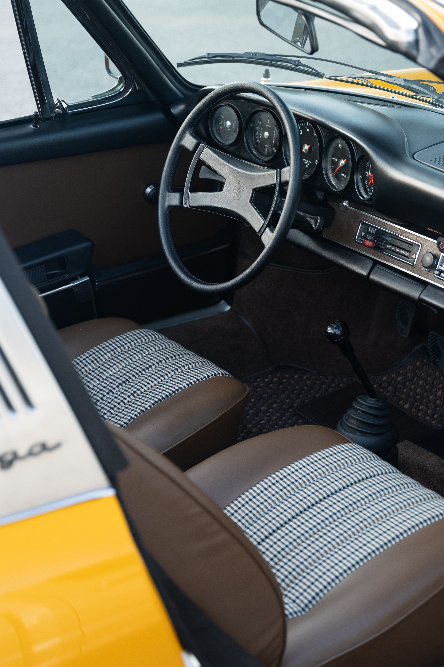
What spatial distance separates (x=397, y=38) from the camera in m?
1.17

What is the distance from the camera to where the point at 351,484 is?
1745 mm

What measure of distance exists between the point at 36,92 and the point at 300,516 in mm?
1649

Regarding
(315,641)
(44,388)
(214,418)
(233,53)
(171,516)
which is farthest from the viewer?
(233,53)

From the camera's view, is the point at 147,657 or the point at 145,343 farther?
the point at 145,343

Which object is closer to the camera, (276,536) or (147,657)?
(147,657)

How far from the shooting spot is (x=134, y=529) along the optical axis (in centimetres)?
96

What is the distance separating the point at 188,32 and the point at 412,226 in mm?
1318

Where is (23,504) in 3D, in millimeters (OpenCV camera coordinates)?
(-225, 194, 917)

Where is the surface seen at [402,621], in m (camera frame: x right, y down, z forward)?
(0.33, 0.52, 1.42)

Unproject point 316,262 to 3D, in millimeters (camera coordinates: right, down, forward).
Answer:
(350, -260, 2966)

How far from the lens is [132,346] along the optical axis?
2349 mm

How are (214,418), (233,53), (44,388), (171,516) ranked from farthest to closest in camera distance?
(233,53) > (214,418) > (171,516) > (44,388)

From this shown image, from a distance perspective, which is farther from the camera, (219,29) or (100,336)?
(219,29)

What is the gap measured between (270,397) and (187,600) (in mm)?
1901

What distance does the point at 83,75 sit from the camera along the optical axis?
2.74 metres

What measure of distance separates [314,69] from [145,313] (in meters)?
1.02

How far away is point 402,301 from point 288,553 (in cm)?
155

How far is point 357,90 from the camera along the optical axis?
8.36 feet

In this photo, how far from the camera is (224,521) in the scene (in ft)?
3.79

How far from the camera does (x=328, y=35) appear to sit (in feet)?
6.68

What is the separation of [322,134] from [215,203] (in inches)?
15.3

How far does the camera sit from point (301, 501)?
1.70 meters
